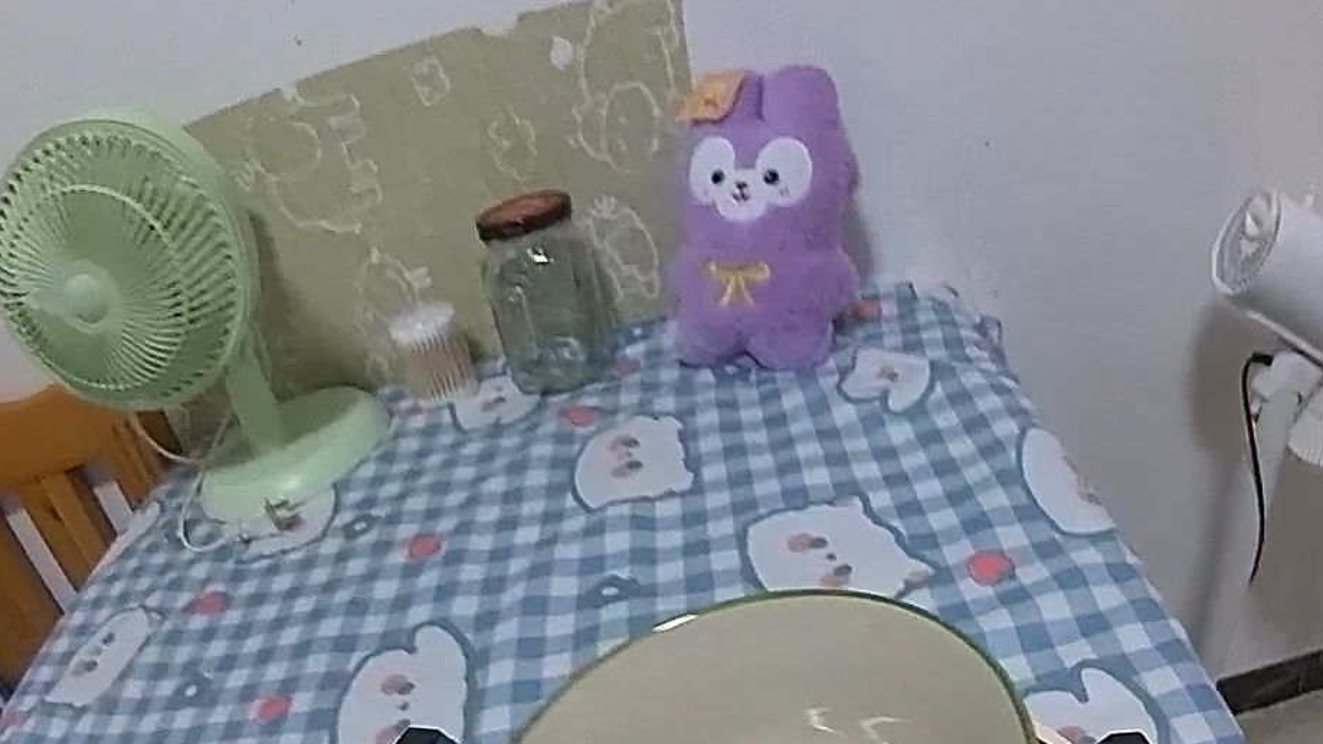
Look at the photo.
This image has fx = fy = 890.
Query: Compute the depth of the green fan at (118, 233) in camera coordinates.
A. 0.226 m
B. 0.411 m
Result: B. 0.411 m
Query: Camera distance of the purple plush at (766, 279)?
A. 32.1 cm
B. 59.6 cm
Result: B. 59.6 cm
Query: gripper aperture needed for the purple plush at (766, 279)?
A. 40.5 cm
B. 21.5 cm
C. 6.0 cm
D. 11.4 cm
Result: D. 11.4 cm
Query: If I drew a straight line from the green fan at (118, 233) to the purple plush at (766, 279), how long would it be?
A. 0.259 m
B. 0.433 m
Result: B. 0.433 m
